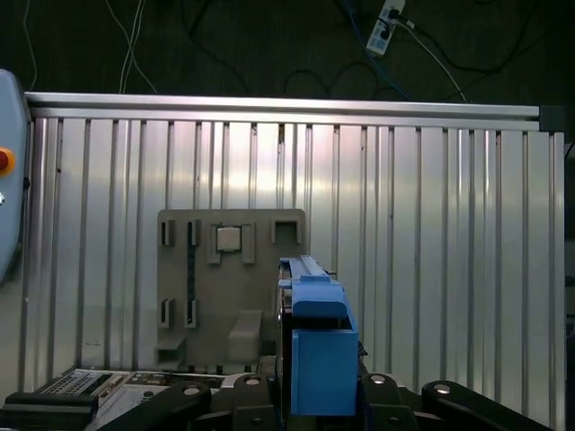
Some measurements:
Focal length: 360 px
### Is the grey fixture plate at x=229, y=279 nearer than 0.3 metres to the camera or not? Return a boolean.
false

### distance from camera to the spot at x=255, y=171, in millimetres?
Its depth is about 515 millimetres.

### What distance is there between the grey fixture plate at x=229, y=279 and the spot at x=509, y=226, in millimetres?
414 millimetres or so.

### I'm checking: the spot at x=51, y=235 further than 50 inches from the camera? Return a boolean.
false

